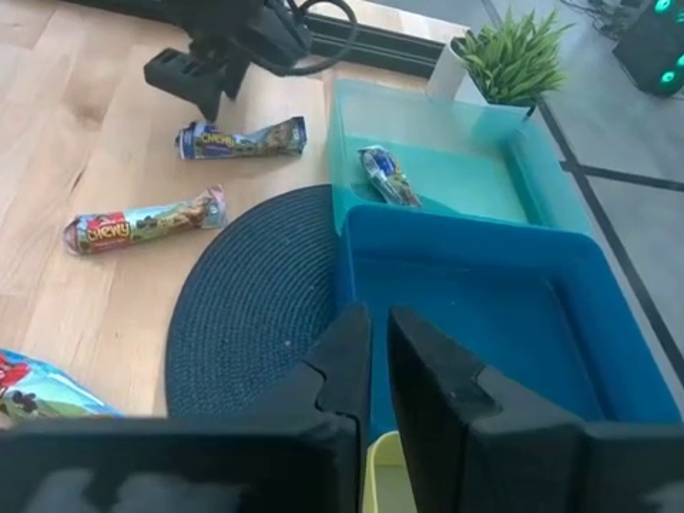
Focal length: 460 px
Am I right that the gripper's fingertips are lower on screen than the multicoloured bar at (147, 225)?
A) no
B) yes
B

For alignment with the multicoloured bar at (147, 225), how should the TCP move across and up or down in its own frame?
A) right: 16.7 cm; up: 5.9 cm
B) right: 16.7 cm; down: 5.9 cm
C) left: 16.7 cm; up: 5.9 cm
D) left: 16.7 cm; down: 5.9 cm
D

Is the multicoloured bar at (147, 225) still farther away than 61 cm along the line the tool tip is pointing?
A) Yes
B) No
B

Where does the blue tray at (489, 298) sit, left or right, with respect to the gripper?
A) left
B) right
B

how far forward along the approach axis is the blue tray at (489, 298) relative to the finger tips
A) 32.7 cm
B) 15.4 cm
A

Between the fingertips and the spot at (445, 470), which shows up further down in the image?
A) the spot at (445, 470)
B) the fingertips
A

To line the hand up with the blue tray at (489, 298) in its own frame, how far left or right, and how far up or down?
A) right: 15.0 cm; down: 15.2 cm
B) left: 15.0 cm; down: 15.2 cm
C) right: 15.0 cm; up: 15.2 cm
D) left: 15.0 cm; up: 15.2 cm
A

